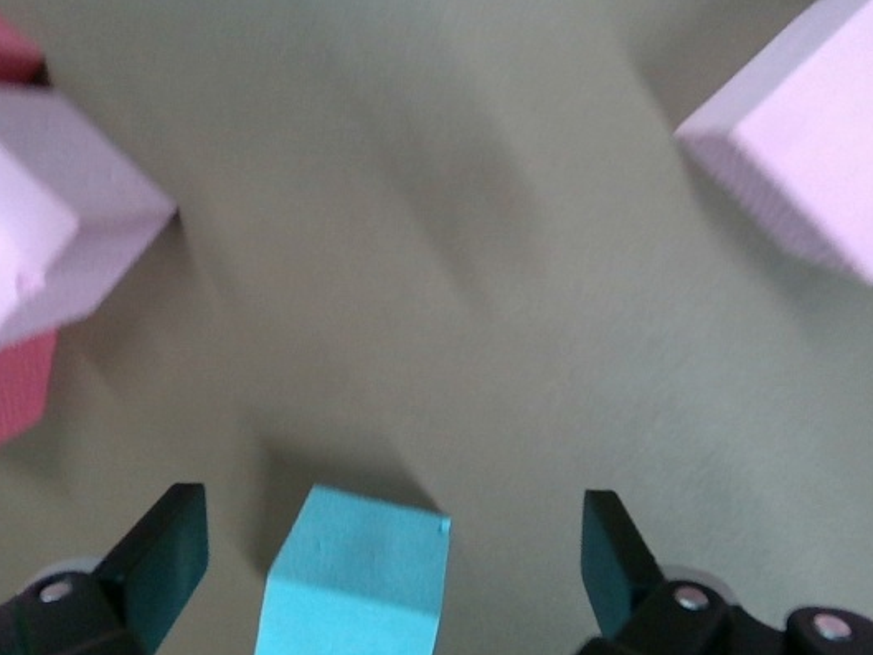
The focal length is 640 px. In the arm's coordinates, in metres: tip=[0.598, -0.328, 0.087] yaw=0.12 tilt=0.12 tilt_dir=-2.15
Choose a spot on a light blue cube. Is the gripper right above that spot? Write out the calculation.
Light blue cube: pixel (357, 579)
Going straight down, the gripper lands at: (427, 395)
Offset right in the picture ~ -0.021 m
Offset up in the picture ~ -0.049 m
Picture right, in the arm's axes = (cos(yaw), sin(yaw)) = (cos(0.12), sin(0.12)) = (0.993, 0.120)
Picture up, in the arm's axes = (-sin(yaw), cos(yaw)) = (-0.120, 0.993)
Move = offset right * picture right + offset up * picture up = -0.021 * (0.993, 0.120) + (-0.049) * (-0.120, 0.993) = (-0.015, -0.051) m
Goal = tip + move = (0.598, -0.328) + (-0.015, -0.051) = (0.583, -0.379) m
Length of the move = sqrt((-0.015)**2 + (-0.051)**2) = 0.053 m
Lined up (within 0.02 m)? 0.053 >= 0.02, so no
